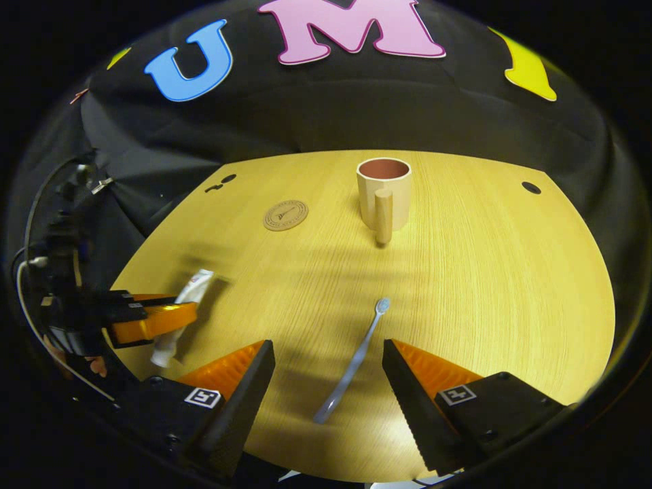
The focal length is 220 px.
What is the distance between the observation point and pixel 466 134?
39.6 centimetres

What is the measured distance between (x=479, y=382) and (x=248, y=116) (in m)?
0.707

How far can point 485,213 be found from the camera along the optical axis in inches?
11.94

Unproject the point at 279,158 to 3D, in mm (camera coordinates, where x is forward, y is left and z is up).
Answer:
(638, 148, 312)

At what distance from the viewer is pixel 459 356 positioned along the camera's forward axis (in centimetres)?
17.1

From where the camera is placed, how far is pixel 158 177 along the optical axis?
65.0 cm

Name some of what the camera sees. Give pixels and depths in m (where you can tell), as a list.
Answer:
- tube (196, 287)
- toothbrush (354, 364): 0.195 m
- counter (500, 285): 0.212 m

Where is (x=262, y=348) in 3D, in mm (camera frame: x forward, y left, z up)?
(126, 43, -79)

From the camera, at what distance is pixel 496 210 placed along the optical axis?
0.303 metres

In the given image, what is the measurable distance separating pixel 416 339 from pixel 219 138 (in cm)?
77.9

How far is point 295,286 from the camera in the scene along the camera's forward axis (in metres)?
0.287

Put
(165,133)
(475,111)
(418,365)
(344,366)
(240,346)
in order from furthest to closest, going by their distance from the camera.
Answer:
(165,133), (475,111), (240,346), (344,366), (418,365)

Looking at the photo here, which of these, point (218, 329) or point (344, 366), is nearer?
point (344, 366)

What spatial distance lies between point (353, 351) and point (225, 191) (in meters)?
0.560

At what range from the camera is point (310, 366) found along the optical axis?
0.204m

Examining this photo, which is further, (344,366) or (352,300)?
(352,300)

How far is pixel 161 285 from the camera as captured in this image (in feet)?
1.116

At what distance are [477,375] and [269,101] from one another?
25.69 inches
